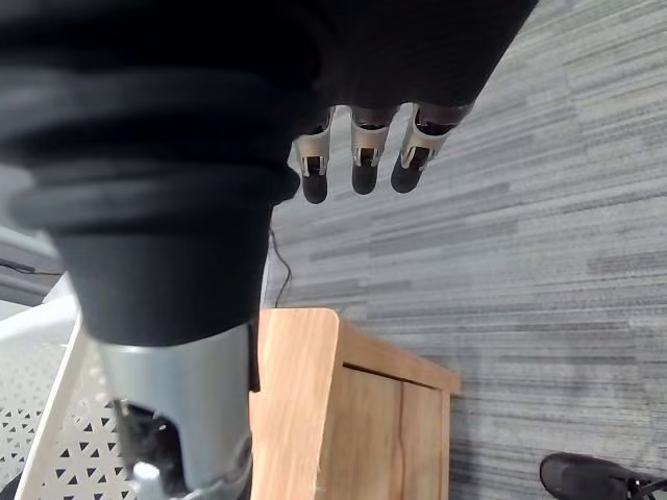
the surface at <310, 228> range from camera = 100 cm
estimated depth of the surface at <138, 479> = 6 cm
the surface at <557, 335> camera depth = 56 cm
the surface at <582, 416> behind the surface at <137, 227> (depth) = 46 cm
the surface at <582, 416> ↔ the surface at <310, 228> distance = 76 cm
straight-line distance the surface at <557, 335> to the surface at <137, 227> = 69 cm
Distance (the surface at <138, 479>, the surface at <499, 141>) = 87 cm
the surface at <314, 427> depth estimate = 29 cm
